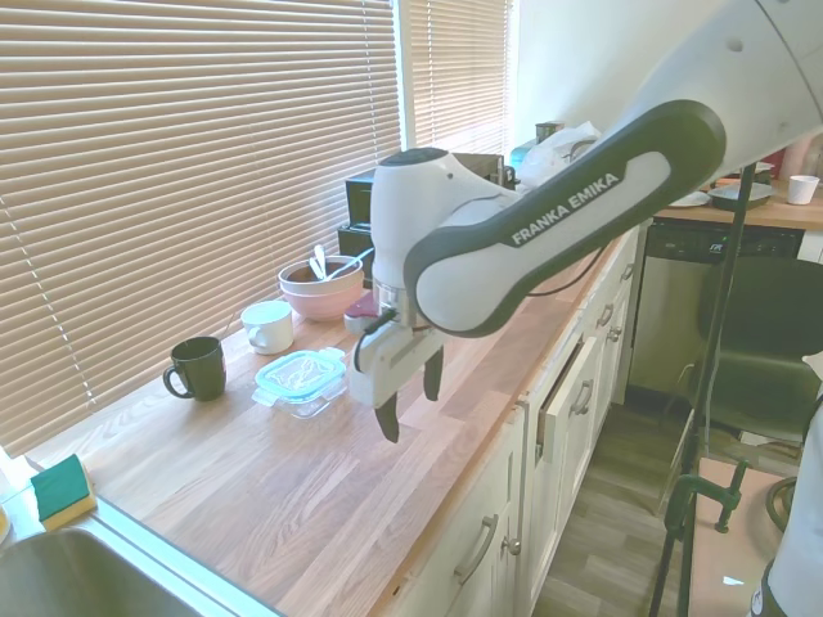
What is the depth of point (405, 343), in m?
0.575
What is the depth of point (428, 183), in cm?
47.6
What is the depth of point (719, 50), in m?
0.329
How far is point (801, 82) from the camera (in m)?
0.315
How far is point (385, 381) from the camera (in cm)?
55.5
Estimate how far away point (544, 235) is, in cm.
37.2
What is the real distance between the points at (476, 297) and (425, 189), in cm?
13.4
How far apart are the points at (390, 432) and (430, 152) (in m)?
0.348
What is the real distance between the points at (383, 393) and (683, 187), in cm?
35.4
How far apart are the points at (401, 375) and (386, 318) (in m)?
0.081
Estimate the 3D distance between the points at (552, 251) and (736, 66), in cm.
16.1
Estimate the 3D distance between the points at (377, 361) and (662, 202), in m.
0.305
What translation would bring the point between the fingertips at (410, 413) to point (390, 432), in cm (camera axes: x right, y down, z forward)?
-2.6, 1.7, -3.7
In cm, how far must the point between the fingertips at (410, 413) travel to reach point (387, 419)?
6.2
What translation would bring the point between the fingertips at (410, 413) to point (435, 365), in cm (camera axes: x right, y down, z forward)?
3.2, -6.5, -0.6
